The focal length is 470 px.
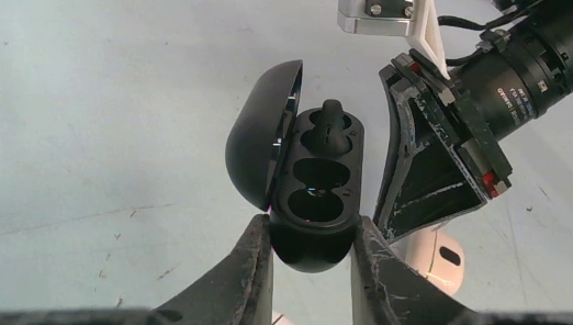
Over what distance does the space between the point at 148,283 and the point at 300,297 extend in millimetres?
94

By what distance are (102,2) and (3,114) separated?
6.86 inches

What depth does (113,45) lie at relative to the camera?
42.1cm

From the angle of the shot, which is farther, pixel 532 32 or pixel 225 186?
pixel 225 186

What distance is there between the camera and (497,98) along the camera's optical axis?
272 mm

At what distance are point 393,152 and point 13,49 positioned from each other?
11.73 inches

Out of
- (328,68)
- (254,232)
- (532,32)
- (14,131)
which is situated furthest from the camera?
(328,68)

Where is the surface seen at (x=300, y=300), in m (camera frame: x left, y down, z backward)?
(-0.010, 0.089, -0.304)

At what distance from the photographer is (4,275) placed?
26.0 centimetres

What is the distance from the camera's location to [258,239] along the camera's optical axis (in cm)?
12.1

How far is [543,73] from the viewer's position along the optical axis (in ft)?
0.876

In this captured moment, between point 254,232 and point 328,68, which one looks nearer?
point 254,232

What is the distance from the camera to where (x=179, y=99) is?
400mm

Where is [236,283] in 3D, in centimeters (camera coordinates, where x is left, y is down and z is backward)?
(0.9, 2.3, -9.2)

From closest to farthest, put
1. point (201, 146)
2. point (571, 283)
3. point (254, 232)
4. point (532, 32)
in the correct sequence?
point (254, 232) → point (532, 32) → point (201, 146) → point (571, 283)

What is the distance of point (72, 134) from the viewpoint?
0.340m

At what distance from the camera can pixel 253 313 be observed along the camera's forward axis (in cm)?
8.0

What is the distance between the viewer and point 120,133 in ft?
1.162

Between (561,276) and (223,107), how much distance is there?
1.105 ft

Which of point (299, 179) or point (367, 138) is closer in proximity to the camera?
point (299, 179)

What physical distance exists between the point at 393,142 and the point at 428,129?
0.136ft

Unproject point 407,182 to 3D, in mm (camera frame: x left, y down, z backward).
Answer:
(-79, 13, -302)

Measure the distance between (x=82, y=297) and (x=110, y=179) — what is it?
0.281 feet
